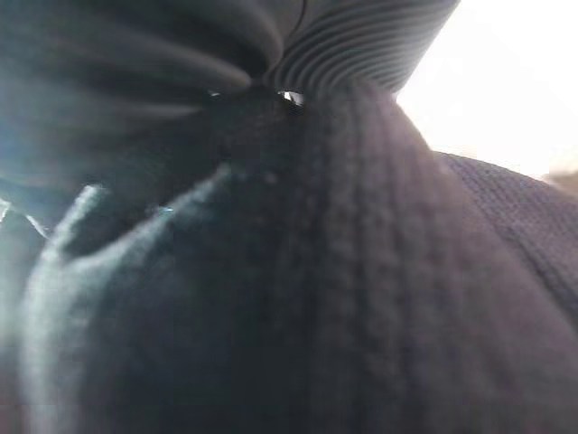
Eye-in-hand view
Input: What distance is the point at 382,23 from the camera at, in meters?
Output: Approximately 0.074 m
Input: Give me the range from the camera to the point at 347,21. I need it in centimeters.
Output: Approximately 7.0 cm
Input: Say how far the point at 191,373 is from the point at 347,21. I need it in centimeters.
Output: Approximately 8.2 cm
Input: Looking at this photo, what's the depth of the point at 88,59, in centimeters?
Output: Approximately 4.9 cm
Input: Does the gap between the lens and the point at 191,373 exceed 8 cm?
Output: No
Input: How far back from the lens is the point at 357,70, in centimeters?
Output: Approximately 8.4 cm
